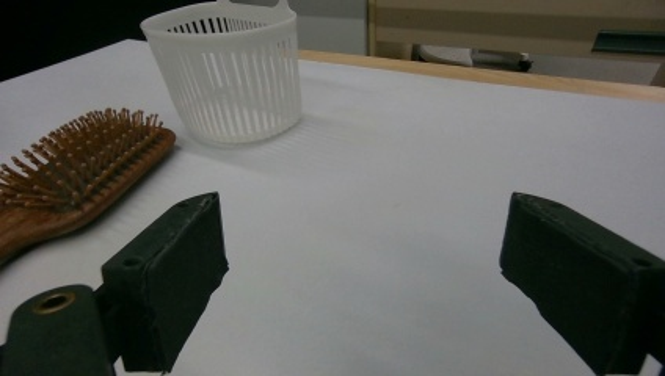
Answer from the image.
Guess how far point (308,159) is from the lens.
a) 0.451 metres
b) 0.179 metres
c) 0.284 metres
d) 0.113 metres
c
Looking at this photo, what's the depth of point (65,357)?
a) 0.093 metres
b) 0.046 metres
b
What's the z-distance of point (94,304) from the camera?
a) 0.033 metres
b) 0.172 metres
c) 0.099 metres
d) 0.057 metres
d
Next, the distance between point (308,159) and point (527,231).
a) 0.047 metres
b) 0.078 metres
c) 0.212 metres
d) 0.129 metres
c
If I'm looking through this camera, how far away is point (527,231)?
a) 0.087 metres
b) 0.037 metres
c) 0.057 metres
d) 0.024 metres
a
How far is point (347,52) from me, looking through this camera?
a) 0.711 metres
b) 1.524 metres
b
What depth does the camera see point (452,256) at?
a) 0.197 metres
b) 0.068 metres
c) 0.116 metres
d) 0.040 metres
a
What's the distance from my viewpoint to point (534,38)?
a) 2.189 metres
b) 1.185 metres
b
